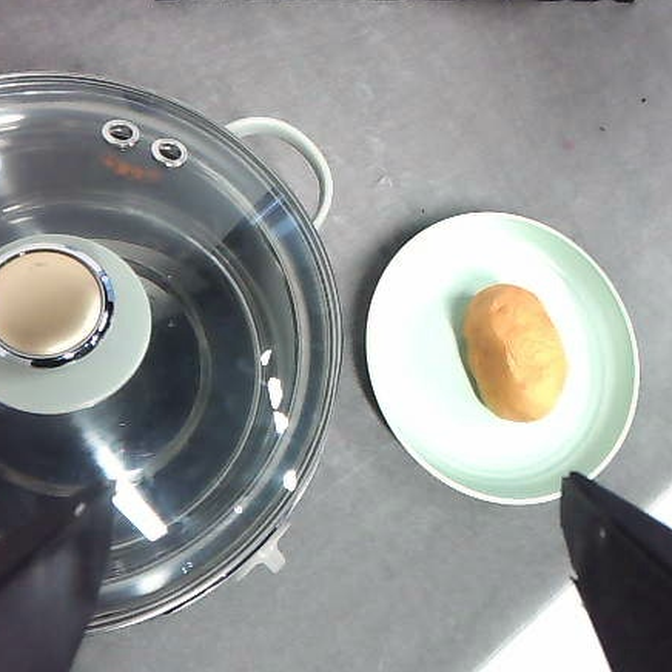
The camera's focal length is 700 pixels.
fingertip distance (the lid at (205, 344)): 30.7 centimeters.
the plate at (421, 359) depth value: 49.3 centimeters.
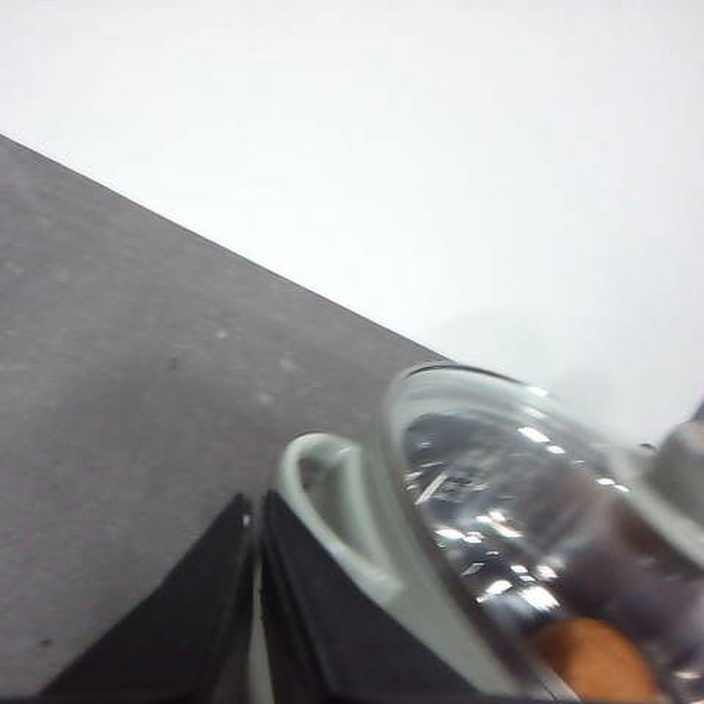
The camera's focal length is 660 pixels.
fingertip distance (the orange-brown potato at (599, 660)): 22.4 centimeters.
